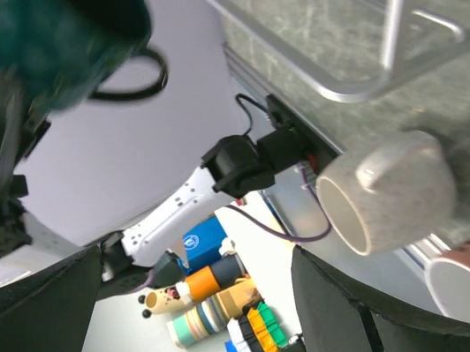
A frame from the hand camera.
Relative to where the hand is now, is the cream mug at (386, 193) left or right?
right
What's the remaining forward stroke to the dark green mug at (62, 46), in m?
0.113
Check whether the end effector's approach axis comes within 0.04 m of the dark green mug at (62, 46). Write 1 for yes and 0 for no.
0
